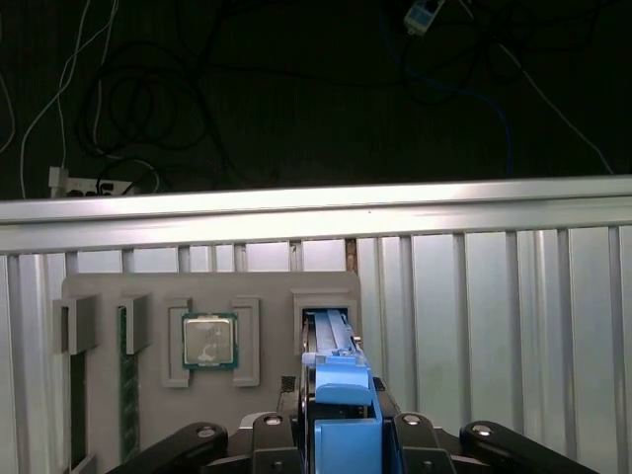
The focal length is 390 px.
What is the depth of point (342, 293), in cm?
27.2
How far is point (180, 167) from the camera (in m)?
1.10
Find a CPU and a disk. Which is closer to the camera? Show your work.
CPU: pixel (208, 342), depth ≈ 25.9 cm
Disk: pixel (342, 396), depth ≈ 12.4 cm
Compare the depths: 12.4 < 25.9
Closer to the camera: disk
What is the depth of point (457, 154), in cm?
112.6
